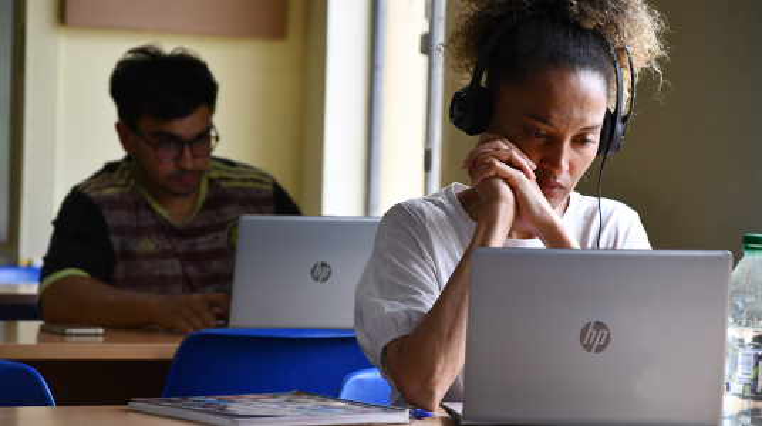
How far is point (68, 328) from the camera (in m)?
4.036
